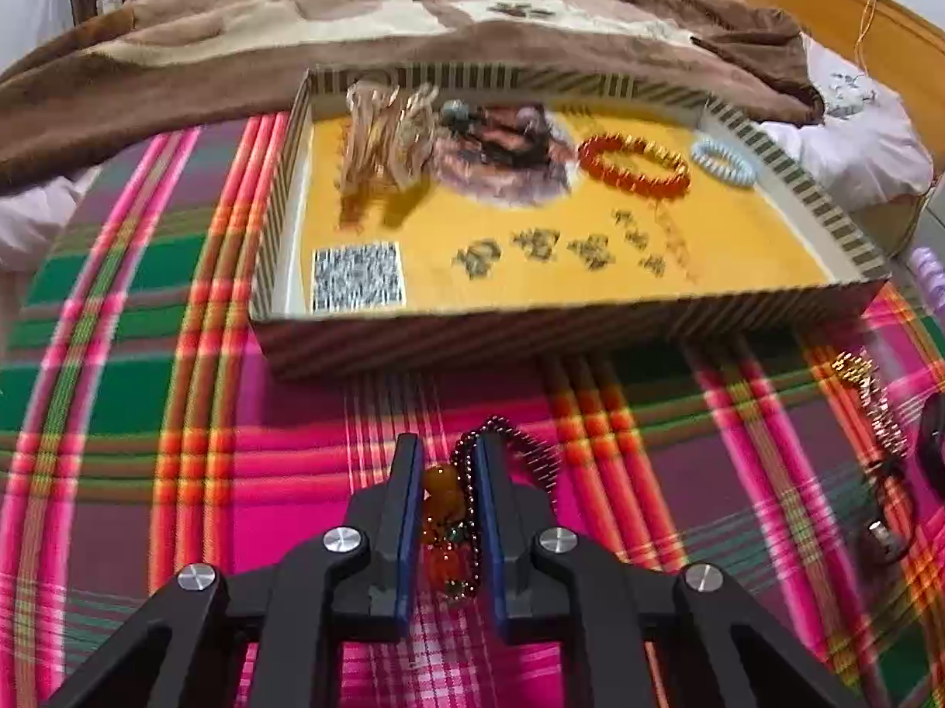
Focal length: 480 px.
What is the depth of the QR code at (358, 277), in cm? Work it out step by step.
True size ≈ 3.9 cm
Opposite edges: (312, 283), (402, 272)
Size in the image = √((402 - 312)² + (283 - 272)²) = 91 px
Distance from the camera = focal length · true size / size in the image = 480 · 3.9 / 91 = 20.6 cm
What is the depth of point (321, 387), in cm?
16.5
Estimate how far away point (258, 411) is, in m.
0.157
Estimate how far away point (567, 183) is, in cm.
25.8
